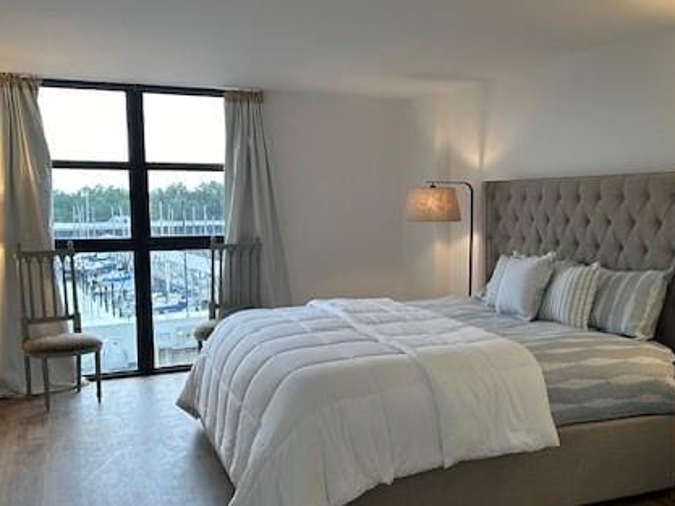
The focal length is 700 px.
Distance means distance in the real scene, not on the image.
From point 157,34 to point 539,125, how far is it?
254cm

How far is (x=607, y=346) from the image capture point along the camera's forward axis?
333 centimetres

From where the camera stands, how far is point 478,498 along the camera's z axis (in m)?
2.97

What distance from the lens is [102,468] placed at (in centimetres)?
392

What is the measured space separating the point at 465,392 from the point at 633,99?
215 centimetres

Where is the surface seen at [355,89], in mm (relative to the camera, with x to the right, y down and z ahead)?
(160, -1390, 5973)

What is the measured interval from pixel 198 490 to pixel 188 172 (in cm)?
314

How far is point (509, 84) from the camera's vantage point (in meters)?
5.10

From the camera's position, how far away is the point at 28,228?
18.1ft

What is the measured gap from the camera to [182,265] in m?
6.09

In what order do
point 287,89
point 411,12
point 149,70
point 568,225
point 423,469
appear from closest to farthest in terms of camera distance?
point 423,469 → point 411,12 → point 568,225 → point 149,70 → point 287,89

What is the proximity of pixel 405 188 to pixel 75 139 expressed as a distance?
2.84 meters

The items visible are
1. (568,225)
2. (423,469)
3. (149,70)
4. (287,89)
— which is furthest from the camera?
(287,89)

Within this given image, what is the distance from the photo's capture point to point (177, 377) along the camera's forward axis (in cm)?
585

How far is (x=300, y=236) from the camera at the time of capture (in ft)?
20.7

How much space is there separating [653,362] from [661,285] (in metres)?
0.45

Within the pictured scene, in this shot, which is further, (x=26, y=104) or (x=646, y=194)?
(x=26, y=104)

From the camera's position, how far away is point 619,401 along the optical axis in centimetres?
317

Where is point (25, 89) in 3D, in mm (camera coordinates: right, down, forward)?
(-2282, -1201, 5413)

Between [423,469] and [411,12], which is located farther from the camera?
[411,12]

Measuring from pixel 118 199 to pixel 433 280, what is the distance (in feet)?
8.90

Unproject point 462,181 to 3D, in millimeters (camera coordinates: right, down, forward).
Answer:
(1046, -595, 5764)

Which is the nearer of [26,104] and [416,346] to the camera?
[416,346]
